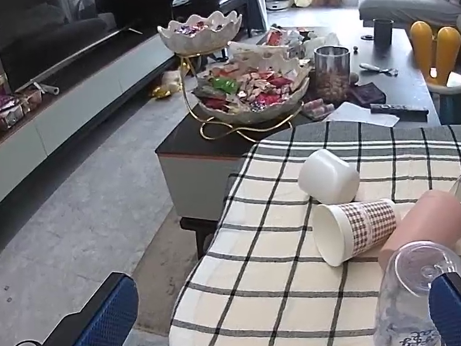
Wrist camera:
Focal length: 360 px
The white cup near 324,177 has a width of 8.2 cm.
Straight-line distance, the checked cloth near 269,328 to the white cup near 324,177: 20.8 cm.
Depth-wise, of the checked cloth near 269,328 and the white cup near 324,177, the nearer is the checked cloth.
